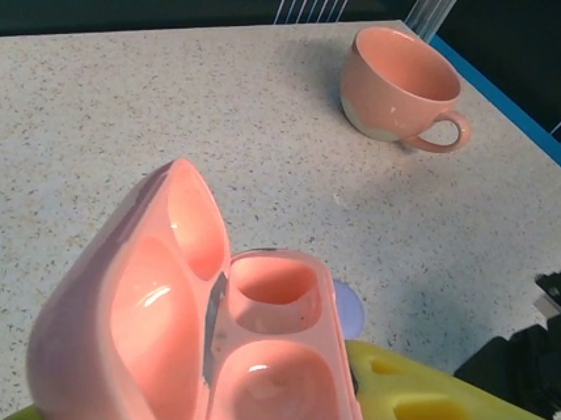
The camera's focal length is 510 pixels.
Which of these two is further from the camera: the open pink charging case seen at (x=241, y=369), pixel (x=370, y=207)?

pixel (x=370, y=207)

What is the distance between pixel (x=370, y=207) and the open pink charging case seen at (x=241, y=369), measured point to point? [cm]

39.2

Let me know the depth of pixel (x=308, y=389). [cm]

7.4

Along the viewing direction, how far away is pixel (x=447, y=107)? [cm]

47.5

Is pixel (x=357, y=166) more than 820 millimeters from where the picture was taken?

No.

